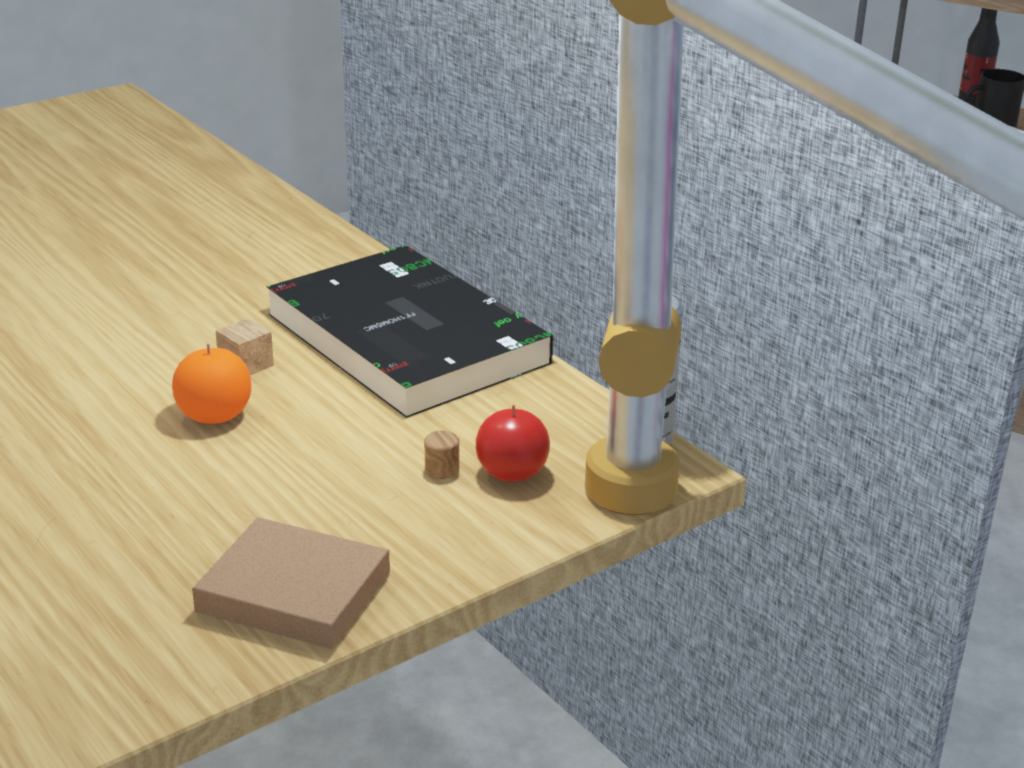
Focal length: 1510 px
Need depth of the cylinder seen at (442, 454) from the camera. I need it in m. A rough figure will do. Just the number.
=> 1.2
Need depth of the cube seen at (248, 344) from the camera. I need it in m. A rough figure will do. Just the number.
=> 1.4
Need depth of the box seen at (292, 582) from the camera. I need it in m. A rough figure will do. Just the number.
=> 1.1
Need depth of the surface at (230, 604) from the camera. I need it in m. A rough figure will do. Just the number.
=> 1.1
Need depth of the surface at (289, 329) from the camera. I need it in m. A rough figure will do. Just the number.
=> 1.5
